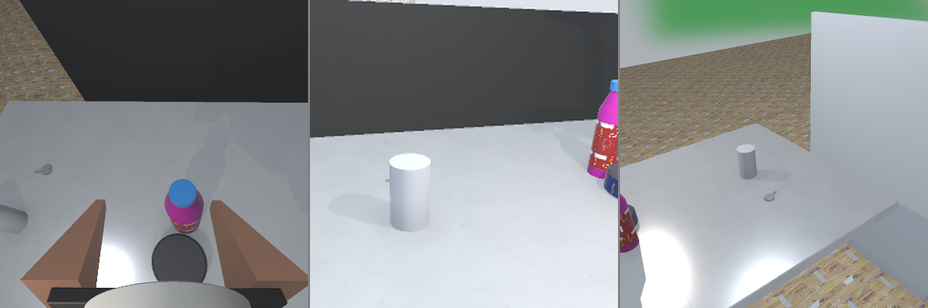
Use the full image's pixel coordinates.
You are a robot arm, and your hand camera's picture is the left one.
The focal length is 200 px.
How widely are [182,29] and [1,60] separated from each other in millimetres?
2047

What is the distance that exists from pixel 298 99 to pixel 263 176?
0.60m

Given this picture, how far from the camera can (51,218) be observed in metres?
0.39

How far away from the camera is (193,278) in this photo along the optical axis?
27.4 cm

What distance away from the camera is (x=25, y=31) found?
2.10m

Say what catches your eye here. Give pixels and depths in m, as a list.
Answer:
- bottle (184, 198): 0.211 m
- key (45, 169): 0.453 m
- can (179, 259): 0.289 m

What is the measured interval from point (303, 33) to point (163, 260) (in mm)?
708

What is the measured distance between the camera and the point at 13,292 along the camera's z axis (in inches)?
13.08

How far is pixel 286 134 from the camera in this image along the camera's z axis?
1.320 feet

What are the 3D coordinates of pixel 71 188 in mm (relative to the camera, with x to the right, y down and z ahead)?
(-183, 79, 421)

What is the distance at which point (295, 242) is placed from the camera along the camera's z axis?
0.31 metres

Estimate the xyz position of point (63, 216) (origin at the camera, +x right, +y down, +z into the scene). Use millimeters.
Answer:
(-189, 133, 391)

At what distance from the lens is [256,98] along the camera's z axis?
829 mm

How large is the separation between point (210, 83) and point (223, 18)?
225mm

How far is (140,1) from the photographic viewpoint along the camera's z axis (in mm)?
607
